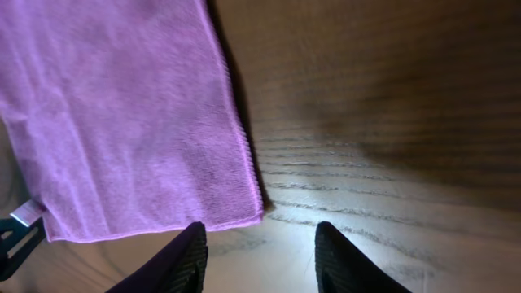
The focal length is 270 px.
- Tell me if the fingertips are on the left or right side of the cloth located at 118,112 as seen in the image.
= right
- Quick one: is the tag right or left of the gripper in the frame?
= left
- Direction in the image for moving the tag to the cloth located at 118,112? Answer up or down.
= up
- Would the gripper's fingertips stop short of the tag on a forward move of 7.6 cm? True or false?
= true
